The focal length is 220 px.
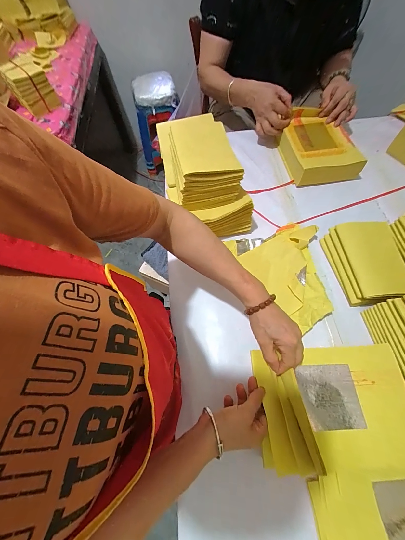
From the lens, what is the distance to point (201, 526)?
320 millimetres

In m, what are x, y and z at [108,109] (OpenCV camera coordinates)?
(-0.657, -1.127, 1.530)

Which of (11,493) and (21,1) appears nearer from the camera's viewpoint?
(11,493)

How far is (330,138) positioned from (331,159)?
0.285ft

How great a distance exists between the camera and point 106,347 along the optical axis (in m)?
0.156

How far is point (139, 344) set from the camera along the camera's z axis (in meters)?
0.185

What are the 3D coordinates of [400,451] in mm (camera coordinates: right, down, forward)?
(274, 251, 302)

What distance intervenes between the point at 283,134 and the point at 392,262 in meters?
0.436

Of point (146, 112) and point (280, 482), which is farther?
point (146, 112)

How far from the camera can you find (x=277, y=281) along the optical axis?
461 millimetres

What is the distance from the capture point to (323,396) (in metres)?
0.344

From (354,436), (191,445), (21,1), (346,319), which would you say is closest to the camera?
(191,445)

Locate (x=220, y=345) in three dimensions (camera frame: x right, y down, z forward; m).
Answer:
(0.035, 0.147, 0.427)

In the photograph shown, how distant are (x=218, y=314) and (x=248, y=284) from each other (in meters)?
0.149

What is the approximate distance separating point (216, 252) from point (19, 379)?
0.828 ft

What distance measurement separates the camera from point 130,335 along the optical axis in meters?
0.176

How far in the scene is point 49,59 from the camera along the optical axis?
3.769 ft

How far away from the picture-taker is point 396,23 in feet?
2.683

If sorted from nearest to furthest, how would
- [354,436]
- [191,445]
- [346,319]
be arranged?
1. [191,445]
2. [354,436]
3. [346,319]

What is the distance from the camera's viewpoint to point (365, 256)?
1.442 ft

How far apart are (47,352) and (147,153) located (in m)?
1.885

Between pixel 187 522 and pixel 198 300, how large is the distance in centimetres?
34.0

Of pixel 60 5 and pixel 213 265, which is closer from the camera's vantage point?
pixel 213 265
